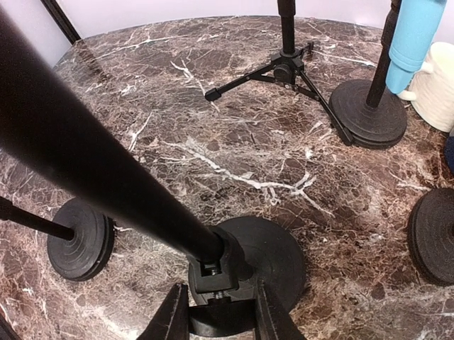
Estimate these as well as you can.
Would it be false to say the pole at <50, 131> is to the left of the tripod at <286, 65> from the camera's view?
a: yes
b: no
Answer: b
If a push sent the tripod at <286, 65> sliding toward the pole at <50, 131>, which direction would it head from the camera's viewpoint, right or left?
a: left
b: right
Answer: a
